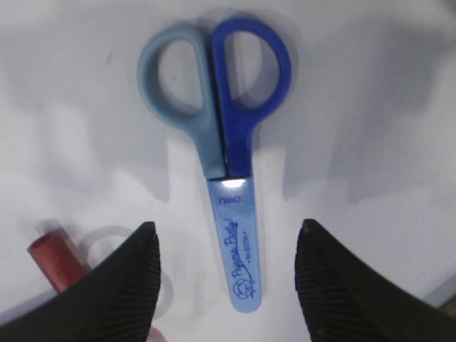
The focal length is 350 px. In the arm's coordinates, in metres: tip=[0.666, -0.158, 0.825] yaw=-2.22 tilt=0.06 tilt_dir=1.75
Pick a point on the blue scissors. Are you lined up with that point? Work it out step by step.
Blue scissors: at (224, 149)
Going straight down, the gripper lands at: (227, 202)
Offset right in the image ≈ -0.001 m
Offset up in the image ≈ 0.021 m
Image right, in the arm's axes = (cos(yaw), sin(yaw)) = (cos(-2.22), sin(-2.22)) = (-0.605, -0.797)
Image up, in the arm's axes = (-sin(yaw), cos(yaw)) = (0.797, -0.605)
Move = offset right * image right + offset up * image up = -0.001 * (-0.605, -0.797) + 0.021 * (0.797, -0.605) = (0.017, -0.012) m
New position = tip + move = (0.666, -0.158) + (0.017, -0.012) = (0.683, -0.170) m
Distance to move = sqrt(0.017^2 + (-0.012)^2) = 0.021 m
Lined up (within 0.02 m)? 0.021 >= 0.02, so no
